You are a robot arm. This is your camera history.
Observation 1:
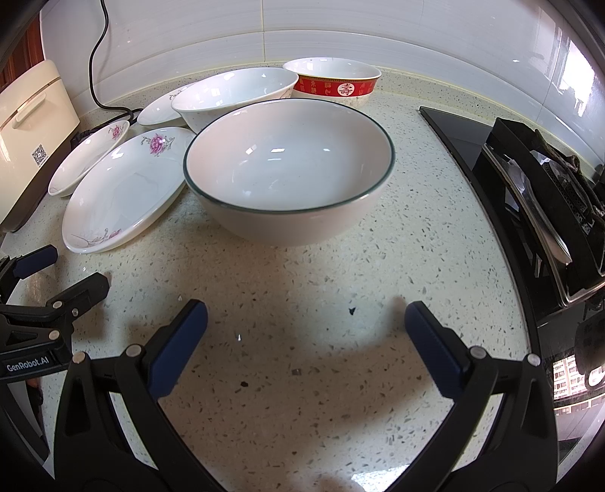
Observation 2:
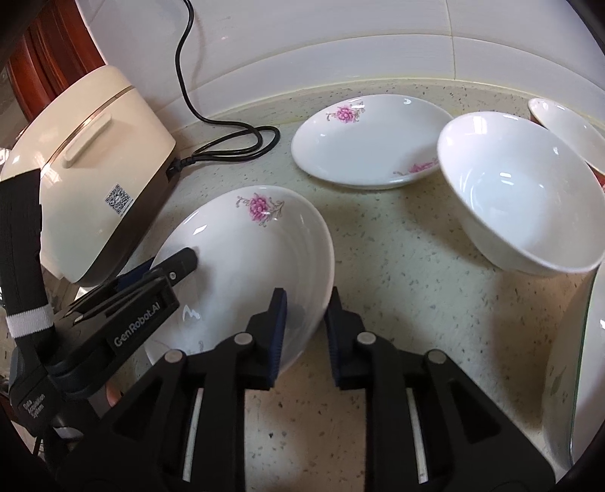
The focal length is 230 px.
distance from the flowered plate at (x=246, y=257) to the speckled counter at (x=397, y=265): 10.0 centimeters
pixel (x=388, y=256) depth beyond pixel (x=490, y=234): 6.8 centimeters
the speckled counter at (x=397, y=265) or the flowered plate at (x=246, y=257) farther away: the flowered plate
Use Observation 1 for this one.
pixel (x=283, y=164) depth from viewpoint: 15.2 centimeters
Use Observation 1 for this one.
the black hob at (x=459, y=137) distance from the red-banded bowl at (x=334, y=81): 16.2 centimeters
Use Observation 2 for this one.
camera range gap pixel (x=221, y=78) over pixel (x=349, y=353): 18.0 centimeters
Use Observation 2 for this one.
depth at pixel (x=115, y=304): 7.8 centimeters
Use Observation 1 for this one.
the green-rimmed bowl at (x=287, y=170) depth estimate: 15.1 centimeters
